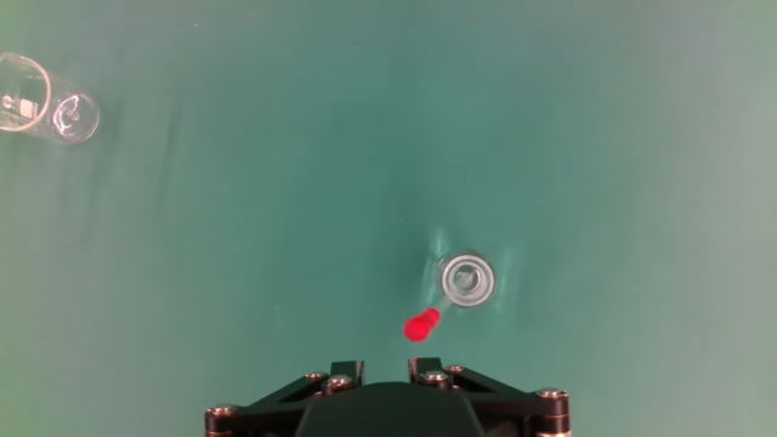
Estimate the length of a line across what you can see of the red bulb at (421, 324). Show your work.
Real span ≈ 3.4 cm
Edges: (407, 338), (436, 310)
Span in pixels = √((436 - 407)² + (338 - 310)²) = 40 px
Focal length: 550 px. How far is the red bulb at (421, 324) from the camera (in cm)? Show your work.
Depth = focal length × real span / span in pixels = 550 × 3.4 / 40 = 46.8 cm
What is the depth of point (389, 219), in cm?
47.3
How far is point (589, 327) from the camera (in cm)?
45.7
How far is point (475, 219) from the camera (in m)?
0.468
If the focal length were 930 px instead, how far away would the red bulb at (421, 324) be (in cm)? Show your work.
Depth = focal length × real span / span in pixels = 930 × 3.4 / 40 = 79.0 cm
